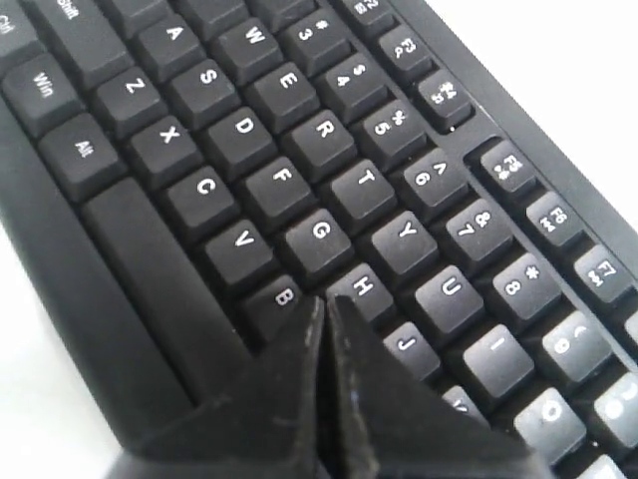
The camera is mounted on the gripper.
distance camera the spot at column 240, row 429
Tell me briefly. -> Approximately 6.0 centimetres.
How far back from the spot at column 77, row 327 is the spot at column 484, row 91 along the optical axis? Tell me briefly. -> The gap is 2.1 centimetres.
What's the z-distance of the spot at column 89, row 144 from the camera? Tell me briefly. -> The depth is 13.9 centimetres.
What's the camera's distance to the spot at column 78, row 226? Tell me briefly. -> Roughly 13.6 centimetres.
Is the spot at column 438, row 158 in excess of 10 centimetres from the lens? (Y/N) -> Y
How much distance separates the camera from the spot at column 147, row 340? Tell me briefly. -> It's roughly 12.8 centimetres from the lens.
